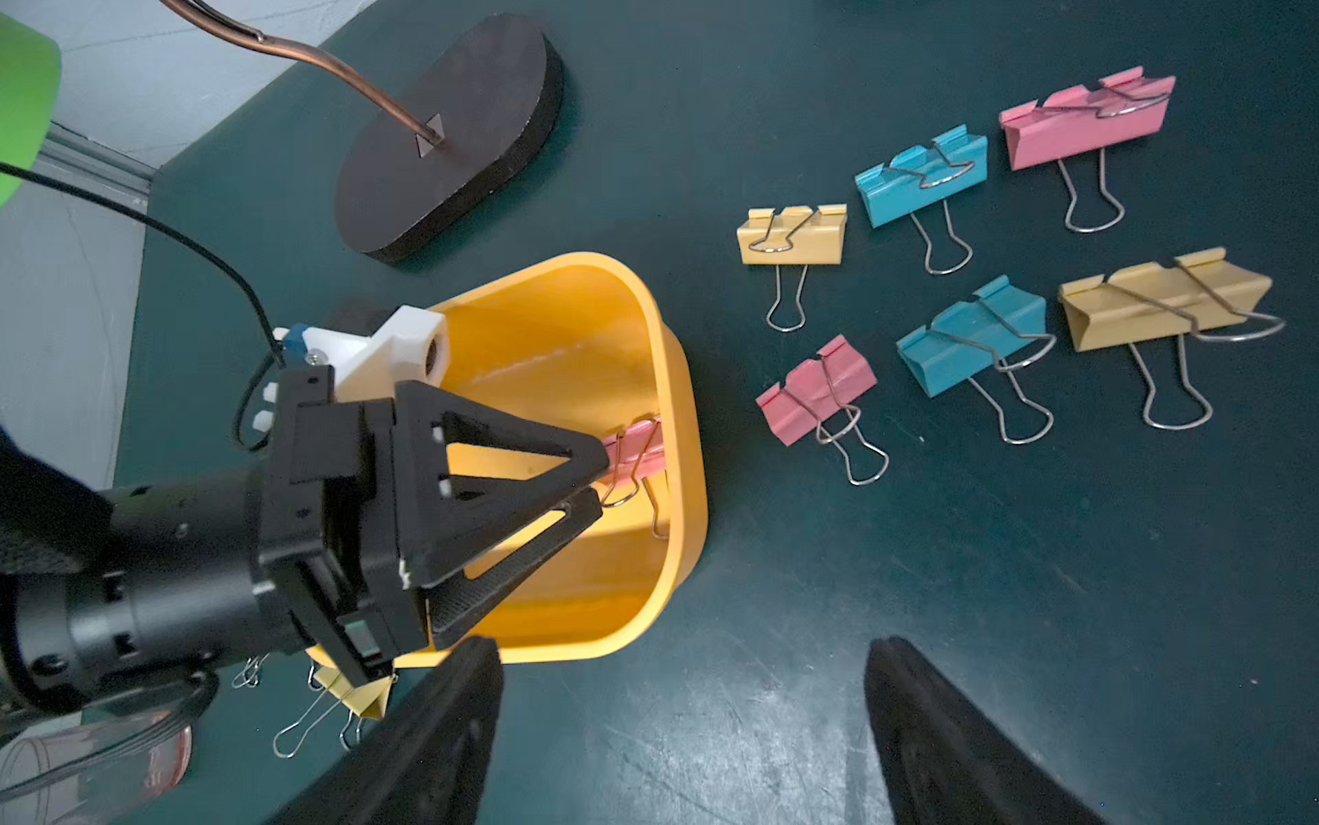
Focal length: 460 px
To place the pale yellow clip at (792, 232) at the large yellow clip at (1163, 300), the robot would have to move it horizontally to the right in the image.
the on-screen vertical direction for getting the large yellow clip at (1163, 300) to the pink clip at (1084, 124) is up
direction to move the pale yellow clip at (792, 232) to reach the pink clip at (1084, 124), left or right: right
